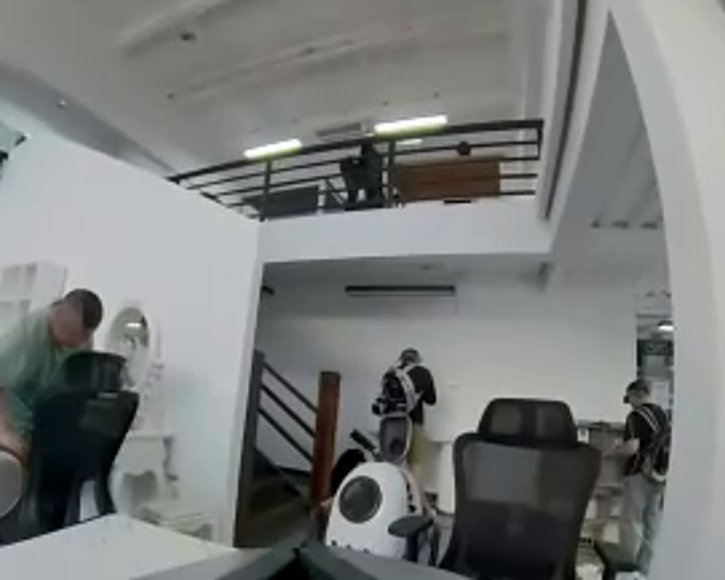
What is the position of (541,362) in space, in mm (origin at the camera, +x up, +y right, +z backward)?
(-693, 1829, -3958)

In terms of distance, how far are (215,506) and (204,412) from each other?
518mm

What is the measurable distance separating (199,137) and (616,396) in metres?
7.35

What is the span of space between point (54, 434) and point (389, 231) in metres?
2.93

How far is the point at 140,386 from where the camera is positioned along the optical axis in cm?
213.3

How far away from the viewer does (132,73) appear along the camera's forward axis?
546.5 centimetres

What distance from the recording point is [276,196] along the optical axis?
450.6 cm

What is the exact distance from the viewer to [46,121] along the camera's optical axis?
5017 millimetres

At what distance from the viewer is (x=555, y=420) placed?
1326 millimetres

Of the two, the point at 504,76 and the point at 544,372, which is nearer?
the point at 544,372

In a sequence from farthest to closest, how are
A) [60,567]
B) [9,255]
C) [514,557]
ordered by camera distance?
[9,255], [514,557], [60,567]

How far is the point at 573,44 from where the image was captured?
1.61 meters

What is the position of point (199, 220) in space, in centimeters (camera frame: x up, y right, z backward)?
(45.4, -100.3, -239.0)

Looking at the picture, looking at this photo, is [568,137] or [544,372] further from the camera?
[544,372]

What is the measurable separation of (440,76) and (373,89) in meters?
1.04

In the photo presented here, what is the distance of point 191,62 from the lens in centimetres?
555.0

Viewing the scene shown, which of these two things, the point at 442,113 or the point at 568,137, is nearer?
the point at 568,137

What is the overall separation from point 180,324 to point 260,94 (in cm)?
536.3

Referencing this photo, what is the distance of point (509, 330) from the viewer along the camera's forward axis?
4.14m

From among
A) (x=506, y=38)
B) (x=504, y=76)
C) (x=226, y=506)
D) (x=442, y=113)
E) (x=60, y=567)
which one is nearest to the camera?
(x=60, y=567)

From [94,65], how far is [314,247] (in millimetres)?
4693

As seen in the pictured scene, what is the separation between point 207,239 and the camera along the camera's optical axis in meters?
2.33

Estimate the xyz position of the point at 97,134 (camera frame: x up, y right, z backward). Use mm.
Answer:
(2652, -4155, -5580)
